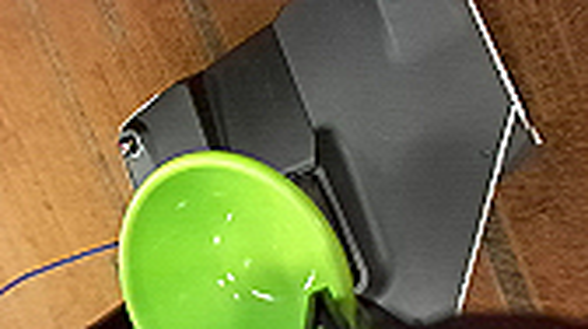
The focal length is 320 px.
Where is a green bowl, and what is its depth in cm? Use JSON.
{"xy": [229, 236], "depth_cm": 15.9}
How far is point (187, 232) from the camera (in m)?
0.155
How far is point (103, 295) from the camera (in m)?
1.299
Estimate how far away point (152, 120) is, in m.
0.594
